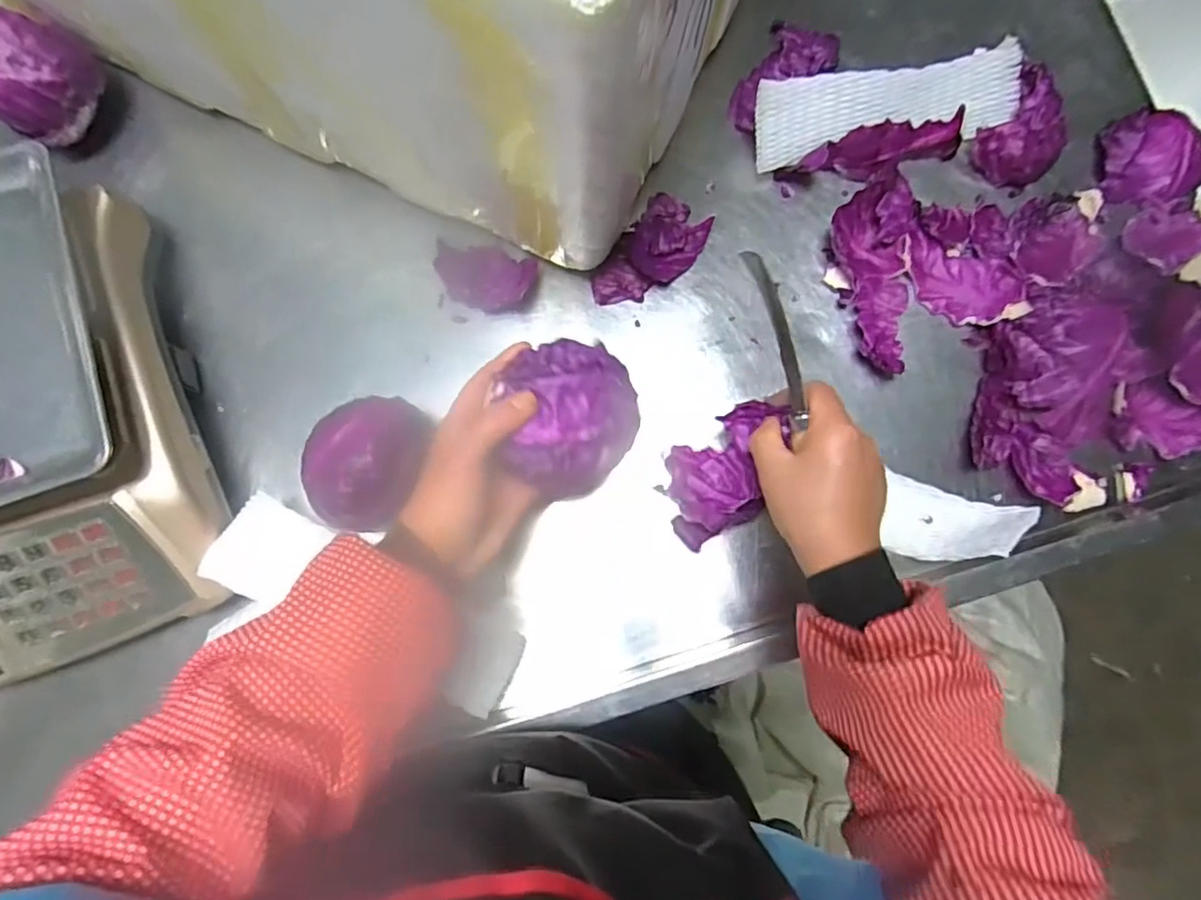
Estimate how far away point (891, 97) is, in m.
0.496
